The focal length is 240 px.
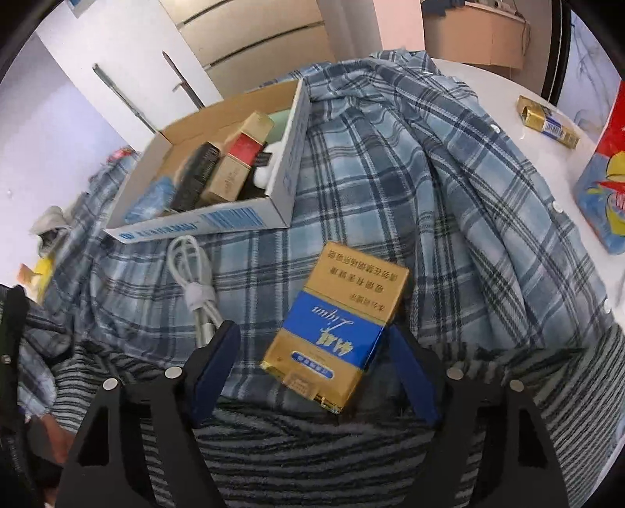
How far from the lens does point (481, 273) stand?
0.118m

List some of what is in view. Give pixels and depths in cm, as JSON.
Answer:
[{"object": "cigarette pack", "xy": [336, 324], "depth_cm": 11.8}, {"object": "plaid shirt", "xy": [410, 164], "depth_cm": 16.7}]

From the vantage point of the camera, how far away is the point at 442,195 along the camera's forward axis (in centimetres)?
14.5

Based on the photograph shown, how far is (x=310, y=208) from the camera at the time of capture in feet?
0.607

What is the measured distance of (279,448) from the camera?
9.5 cm

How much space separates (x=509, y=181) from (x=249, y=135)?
0.675 ft

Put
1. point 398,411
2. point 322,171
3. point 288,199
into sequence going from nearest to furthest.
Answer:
point 398,411
point 288,199
point 322,171

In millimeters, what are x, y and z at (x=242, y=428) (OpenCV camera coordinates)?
(-38, 93, 105)

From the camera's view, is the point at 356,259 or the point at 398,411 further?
the point at 356,259

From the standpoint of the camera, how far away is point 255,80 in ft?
2.564

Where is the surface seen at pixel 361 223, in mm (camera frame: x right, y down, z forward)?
(36, -27, 167)

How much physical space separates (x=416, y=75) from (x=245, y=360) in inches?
12.09

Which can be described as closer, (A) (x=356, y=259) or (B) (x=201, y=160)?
(A) (x=356, y=259)

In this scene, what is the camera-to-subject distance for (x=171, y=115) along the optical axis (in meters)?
1.198

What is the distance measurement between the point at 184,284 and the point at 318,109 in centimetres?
23.8

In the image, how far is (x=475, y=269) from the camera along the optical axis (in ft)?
0.420

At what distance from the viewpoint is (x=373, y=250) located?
15.6cm

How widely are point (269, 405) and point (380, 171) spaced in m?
0.187
